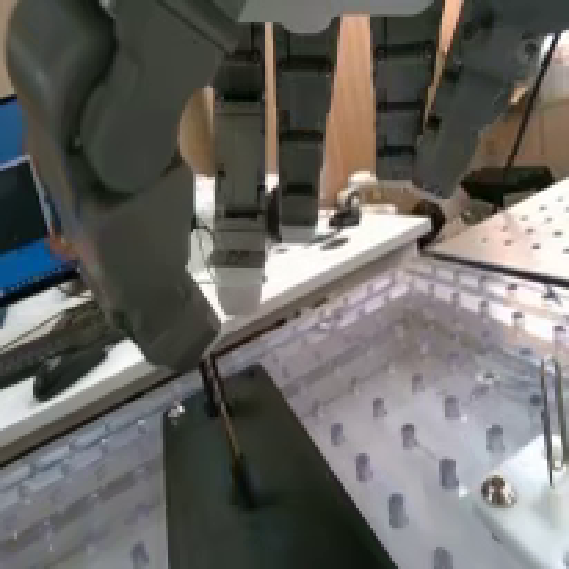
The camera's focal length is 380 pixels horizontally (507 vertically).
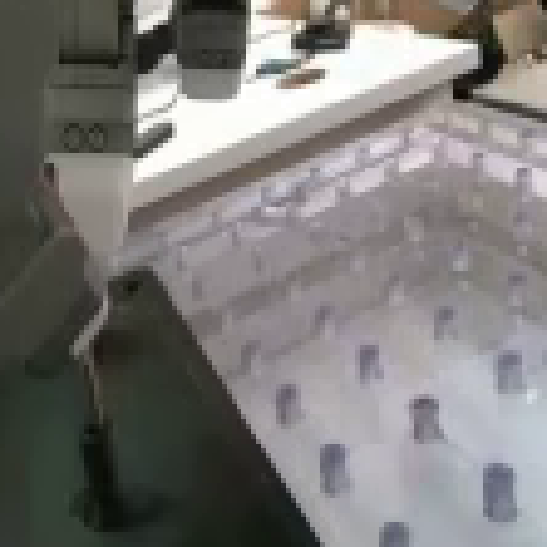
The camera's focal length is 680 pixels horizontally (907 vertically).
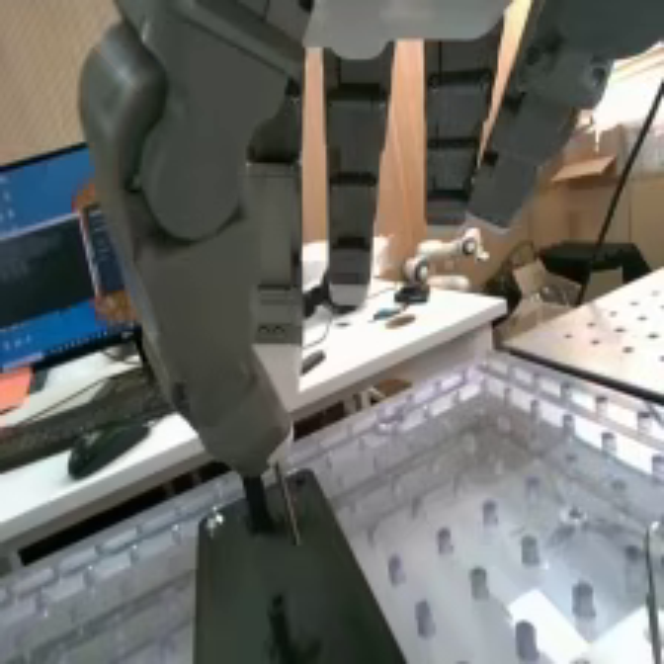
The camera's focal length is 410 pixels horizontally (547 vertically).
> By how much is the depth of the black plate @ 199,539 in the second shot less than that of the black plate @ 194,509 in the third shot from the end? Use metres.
0.023 metres.
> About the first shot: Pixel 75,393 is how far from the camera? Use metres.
0.535 metres.
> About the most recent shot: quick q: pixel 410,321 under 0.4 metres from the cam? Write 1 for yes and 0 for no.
0
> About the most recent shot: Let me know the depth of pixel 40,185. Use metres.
0.829 metres.
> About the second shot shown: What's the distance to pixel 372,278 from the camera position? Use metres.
0.230 metres.
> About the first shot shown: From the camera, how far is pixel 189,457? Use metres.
0.192 metres.
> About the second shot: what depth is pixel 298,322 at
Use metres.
0.216 metres.
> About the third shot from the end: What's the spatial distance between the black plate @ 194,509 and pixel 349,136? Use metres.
2.756 metres.
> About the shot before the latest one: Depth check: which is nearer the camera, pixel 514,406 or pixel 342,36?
Pixel 514,406.
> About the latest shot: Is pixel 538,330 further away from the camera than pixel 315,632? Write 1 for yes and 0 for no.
1
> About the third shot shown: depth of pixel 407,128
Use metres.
2.650 metres.
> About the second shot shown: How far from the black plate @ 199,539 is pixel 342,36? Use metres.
0.753 metres.
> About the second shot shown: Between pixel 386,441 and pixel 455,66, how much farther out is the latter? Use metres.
0.529 metres.
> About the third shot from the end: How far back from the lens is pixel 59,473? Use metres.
0.238 metres.
